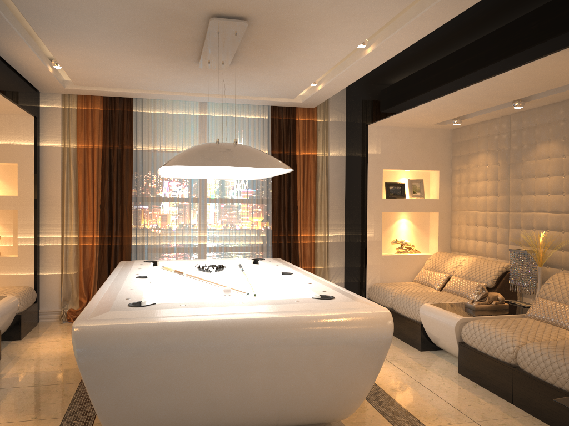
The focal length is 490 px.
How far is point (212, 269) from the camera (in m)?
4.401
